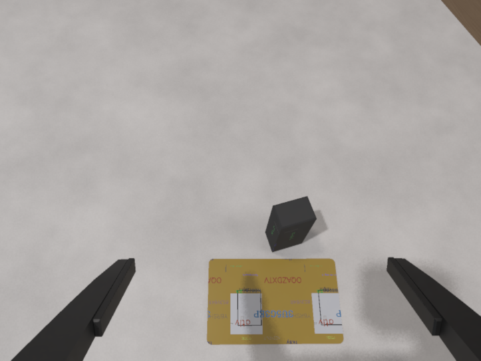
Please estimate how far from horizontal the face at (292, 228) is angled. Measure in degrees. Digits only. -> 89
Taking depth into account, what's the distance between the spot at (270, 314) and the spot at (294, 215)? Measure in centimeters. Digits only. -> 7.1
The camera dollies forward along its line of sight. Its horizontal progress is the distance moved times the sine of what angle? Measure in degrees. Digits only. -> 26
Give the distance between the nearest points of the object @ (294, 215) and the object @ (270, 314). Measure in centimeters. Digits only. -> 0.4
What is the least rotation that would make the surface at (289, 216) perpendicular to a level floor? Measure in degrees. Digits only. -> 90
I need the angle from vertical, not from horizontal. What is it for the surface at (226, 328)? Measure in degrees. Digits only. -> 90
